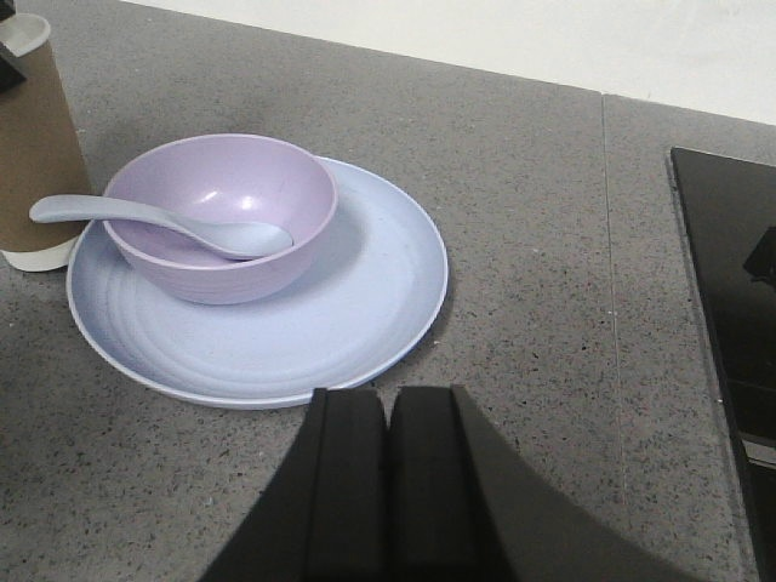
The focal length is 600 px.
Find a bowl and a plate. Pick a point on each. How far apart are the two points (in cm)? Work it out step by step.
Bowl: at (224, 176), depth ≈ 40.0 cm
Plate: at (365, 303), depth ≈ 36.6 cm
Offset in the image plane ≈ 12.5 cm
Depth offset = 40.0 − 36.6 = 3.4 cm
Distance = √(offset in the image plane² + depth offset²) = √(12.5² + 3.4²) = 13.0 cm
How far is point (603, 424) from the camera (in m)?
0.326
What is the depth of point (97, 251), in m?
0.358
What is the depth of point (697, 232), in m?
0.455
